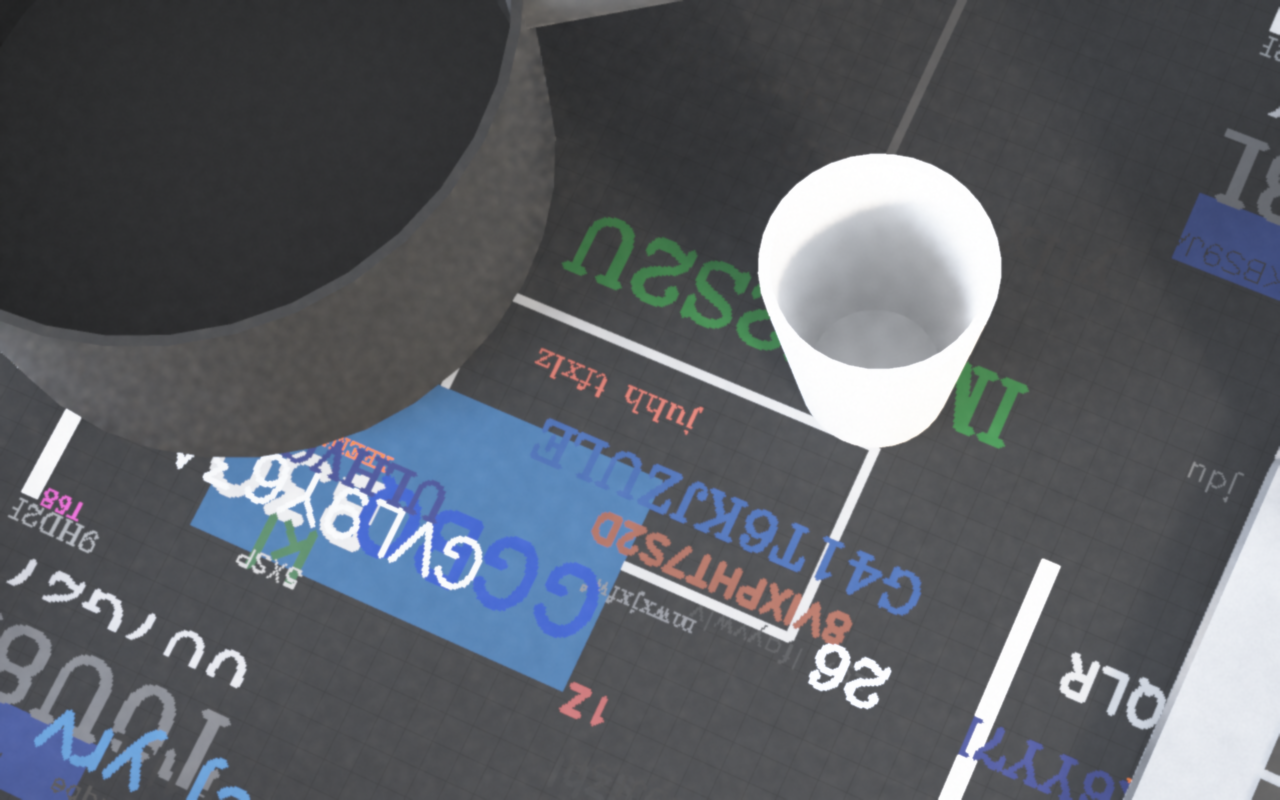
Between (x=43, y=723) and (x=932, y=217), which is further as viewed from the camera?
(x=43, y=723)

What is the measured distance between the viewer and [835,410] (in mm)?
752

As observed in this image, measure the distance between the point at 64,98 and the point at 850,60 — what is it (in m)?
0.252

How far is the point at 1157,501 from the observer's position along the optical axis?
78.0 centimetres

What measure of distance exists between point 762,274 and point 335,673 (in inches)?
7.26

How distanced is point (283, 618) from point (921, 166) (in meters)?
0.236

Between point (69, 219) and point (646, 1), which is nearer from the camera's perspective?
point (646, 1)

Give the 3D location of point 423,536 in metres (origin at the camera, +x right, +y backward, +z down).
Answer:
(-0.065, -0.793, 0.041)

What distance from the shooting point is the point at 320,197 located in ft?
2.706

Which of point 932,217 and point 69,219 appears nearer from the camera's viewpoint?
point 932,217

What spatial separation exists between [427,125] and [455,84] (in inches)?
0.64

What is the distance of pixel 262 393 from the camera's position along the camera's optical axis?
0.745m

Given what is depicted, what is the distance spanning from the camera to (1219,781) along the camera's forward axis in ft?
2.433

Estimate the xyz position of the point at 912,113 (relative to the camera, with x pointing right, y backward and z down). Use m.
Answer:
(0.086, -0.823, -0.090)

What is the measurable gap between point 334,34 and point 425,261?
0.150 m

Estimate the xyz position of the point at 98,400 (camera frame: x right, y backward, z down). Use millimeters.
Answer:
(-157, -761, 0)

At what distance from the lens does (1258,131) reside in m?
0.813

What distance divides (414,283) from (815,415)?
135mm

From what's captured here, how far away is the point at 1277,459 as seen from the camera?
77.0 cm

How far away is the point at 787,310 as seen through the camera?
29.35 inches

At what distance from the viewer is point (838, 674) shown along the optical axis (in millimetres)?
771
